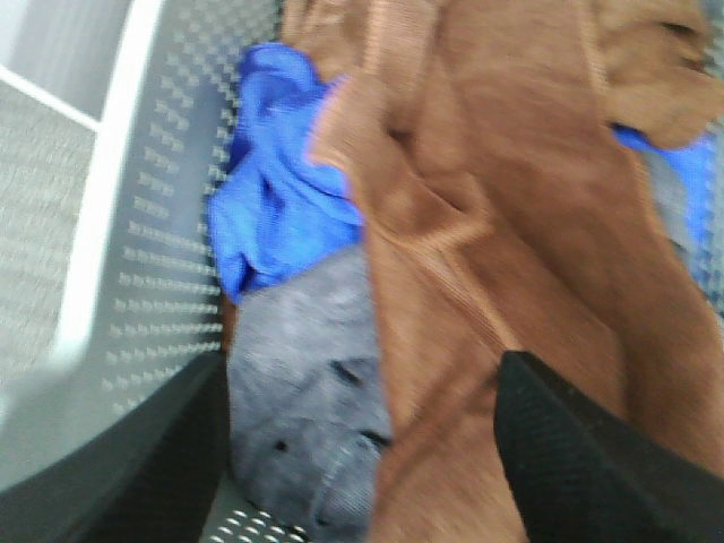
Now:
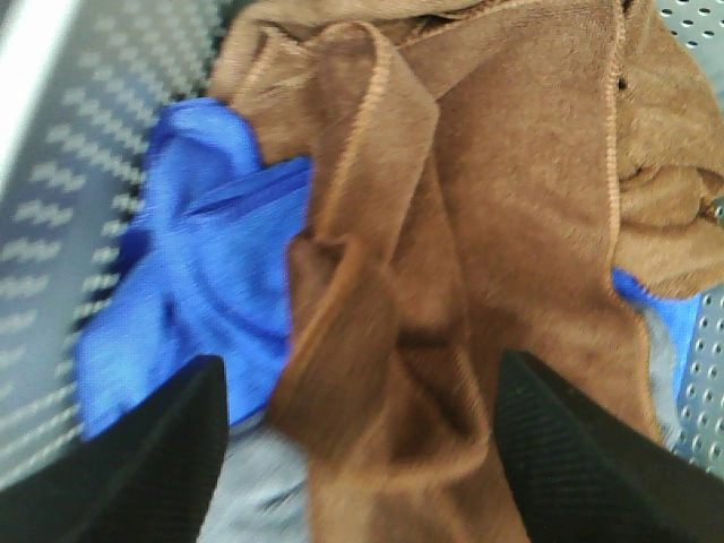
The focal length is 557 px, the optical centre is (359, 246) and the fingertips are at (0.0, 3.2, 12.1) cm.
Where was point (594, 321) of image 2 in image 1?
[593, 159]
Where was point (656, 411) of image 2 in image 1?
[668, 233]
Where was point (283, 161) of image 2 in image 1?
[333, 79]
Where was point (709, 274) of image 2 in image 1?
[697, 114]
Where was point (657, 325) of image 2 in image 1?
[661, 166]
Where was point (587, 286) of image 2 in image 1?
[584, 134]
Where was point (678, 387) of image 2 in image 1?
[696, 222]
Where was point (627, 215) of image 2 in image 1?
[610, 72]
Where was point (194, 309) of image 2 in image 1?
[280, 180]
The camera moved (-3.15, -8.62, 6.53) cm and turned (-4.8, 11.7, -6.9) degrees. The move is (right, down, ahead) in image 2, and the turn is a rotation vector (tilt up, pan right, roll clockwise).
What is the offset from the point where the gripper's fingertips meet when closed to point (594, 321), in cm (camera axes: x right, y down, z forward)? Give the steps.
Match in image 1: (593, 159)
Lens distortion: small
Corrected for the turn = (593, 159) rotated by (4.8, -11.7, 6.9) degrees = (481, 138)
Shift in y = 138 - 321 = -183 px
Pixels from centre = 138 - 246 = -108 px
Depth = (focal length * move down - pixels from centre * move ahead) / shift = (557 * (-8.62) - (-108) * 6.53) / (-183) = (-4801.34 - (-705.24)) / (-183) = -4096.1 / (-183) = 22.4 cm
Right of the camera: about 9.3 cm
Down from the camera: about 3.0 cm
From the fingertips = (right, down, depth) - fingertips = (9.3, 3.0, 22.4) - (0.0, 3.2, 12.1) = (9.3, -0.2, 10.3) cm
Between the fingers? no
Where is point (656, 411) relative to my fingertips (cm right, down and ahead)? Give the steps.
Match in image 1: (668, 233)
Lens distortion: small
Corrected for the turn = (668, 233) rotated by (4.8, -11.7, 6.9) degrees = (536, 217)
Shift in y = 217 - 411 = -194 px
Pixels from centre = 217 - 246 = -29 px
Depth = (focal length * move down - pixels from centre * move ahead) / shift = (557 * (-8.62) - (-29) * 6.53) / (-194) = (-4801.34 - (-189.37)) / (-194) = -4611.97 / (-194) = 23.8 cm
Right of the camera: about 12.5 cm
Down from the camera: about 6.9 cm
From the fingertips = (right, down, depth) - fingertips = (12.5, 6.9, 23.8) - (0.0, 3.2, 12.1) = (12.5, 3.7, 11.7) cm
Between the fingers? no
